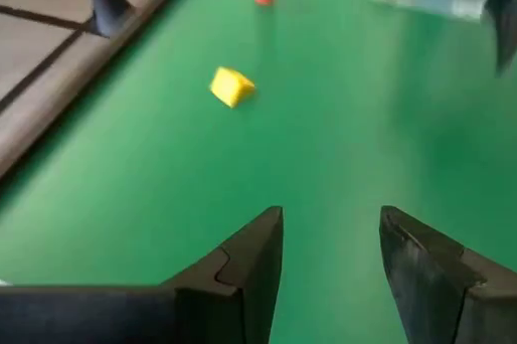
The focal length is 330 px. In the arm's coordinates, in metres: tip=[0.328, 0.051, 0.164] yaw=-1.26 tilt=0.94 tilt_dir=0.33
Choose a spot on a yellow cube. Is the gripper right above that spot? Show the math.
Yellow cube: pixel (232, 86)
Spot straight below the gripper: (325, 314)
Error right in the image ≈ -0.094 m
Error up in the image ≈ 0.228 m
Image right, in the arm's axes = (cos(yaw), sin(yaw)) = (cos(-1.26), sin(-1.26)) = (0.306, -0.952)
Image up, in the arm's axes = (-sin(yaw), cos(yaw)) = (0.952, 0.306)
Move = error right × image right + error up × image up = -0.094 × (0.306, -0.952) + 0.228 × (0.952, 0.306) = (0.188, 0.159) m
Goal = tip + move = (0.328, 0.051) + (0.188, 0.159) = (0.516, 0.210) m
Length of the move = √(0.188² + 0.159²) = 0.246 m
Lined up (within 0.02 m)? 0.246 ≥ 0.02, so no
